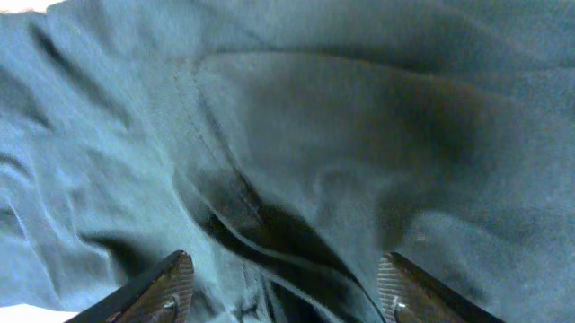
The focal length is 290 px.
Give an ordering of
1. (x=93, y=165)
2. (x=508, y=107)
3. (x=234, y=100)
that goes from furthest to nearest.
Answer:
(x=93, y=165) > (x=234, y=100) > (x=508, y=107)

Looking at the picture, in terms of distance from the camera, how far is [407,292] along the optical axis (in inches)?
2.95

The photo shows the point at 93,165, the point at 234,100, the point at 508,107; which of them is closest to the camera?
the point at 508,107

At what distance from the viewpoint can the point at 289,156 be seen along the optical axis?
4.69 inches

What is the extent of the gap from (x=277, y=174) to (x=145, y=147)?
0.069 meters

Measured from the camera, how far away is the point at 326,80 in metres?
0.107

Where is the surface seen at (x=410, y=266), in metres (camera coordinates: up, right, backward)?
(-0.029, 0.034, -0.079)

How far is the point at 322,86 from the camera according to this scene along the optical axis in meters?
0.108

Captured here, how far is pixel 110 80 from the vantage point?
0.137 m

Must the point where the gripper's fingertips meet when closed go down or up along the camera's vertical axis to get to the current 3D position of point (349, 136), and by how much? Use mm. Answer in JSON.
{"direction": "up", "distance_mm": 44}

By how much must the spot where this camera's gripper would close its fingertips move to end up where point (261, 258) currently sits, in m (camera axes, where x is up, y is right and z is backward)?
(-0.011, -0.010, -0.039)

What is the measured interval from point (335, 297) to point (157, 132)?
113 mm

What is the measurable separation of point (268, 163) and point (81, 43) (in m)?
0.103

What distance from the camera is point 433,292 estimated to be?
6.5 centimetres

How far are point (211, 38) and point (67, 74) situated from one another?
8.2cm

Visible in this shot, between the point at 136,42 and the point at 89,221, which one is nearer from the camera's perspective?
the point at 136,42

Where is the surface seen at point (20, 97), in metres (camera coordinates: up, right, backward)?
(0.035, -0.146, -0.159)

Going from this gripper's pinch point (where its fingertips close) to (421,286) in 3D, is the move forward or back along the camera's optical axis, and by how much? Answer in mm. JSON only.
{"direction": "back", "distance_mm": 27}

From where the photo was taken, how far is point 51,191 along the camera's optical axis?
17.3cm

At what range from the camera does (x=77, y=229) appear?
0.545 ft

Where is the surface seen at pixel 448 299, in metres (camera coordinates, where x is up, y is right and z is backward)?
(-0.030, 0.035, -0.062)

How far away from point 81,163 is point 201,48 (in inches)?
4.09

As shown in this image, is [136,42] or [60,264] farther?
[60,264]

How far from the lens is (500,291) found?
0.107 m

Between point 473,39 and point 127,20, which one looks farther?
point 127,20

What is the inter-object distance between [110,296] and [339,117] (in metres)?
0.087

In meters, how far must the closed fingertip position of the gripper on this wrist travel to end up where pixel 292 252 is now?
0.041
